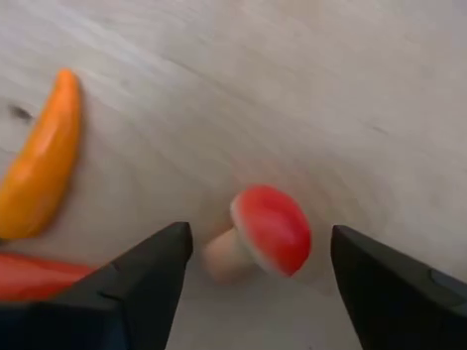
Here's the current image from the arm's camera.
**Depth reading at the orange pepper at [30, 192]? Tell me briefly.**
Roughly 8.6 cm from the viewpoint.

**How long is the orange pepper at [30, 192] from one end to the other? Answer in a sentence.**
It comes to about 4.6 cm.

